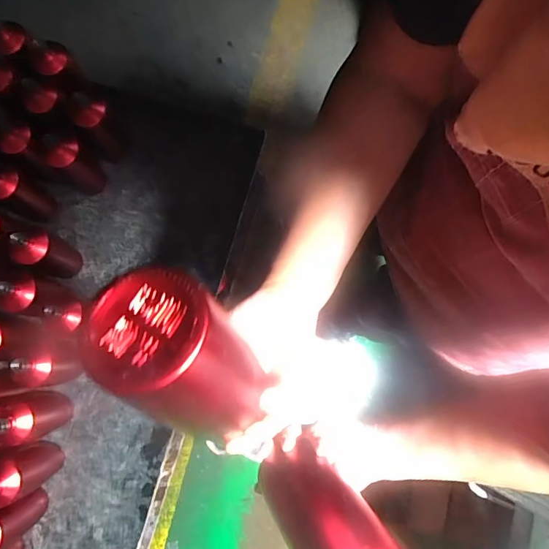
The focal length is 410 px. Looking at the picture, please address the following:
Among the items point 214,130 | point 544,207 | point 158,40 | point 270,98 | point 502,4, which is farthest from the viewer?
point 158,40

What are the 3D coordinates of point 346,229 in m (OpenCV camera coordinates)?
(0.062, -0.039, 0.356)

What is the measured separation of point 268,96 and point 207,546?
54.66 inches

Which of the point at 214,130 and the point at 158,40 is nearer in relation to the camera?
the point at 214,130

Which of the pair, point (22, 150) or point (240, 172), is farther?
point (240, 172)

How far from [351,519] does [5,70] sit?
100.6 centimetres

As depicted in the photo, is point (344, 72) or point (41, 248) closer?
point (344, 72)

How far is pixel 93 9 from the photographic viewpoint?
1410 millimetres

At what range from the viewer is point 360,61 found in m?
0.34

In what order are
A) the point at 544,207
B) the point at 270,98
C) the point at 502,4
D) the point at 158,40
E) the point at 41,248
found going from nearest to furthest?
the point at 502,4
the point at 544,207
the point at 41,248
the point at 270,98
the point at 158,40

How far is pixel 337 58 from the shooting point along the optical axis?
141.2cm

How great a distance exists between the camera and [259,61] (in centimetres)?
145.3

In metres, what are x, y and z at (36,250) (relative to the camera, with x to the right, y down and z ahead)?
(-0.457, -0.046, 0.783)

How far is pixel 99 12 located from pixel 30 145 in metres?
0.89

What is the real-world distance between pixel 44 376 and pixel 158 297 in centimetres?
64.8

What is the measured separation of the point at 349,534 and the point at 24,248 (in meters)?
0.73

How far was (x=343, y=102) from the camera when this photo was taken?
13.31 inches

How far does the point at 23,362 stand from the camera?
0.71 m

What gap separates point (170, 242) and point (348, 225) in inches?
26.81

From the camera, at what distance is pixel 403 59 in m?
0.32

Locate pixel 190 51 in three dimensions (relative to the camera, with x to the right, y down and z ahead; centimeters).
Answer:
(-26.6, -70.1, 130.0)

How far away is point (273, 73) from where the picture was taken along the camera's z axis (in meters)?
1.41

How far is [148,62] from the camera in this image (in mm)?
1235
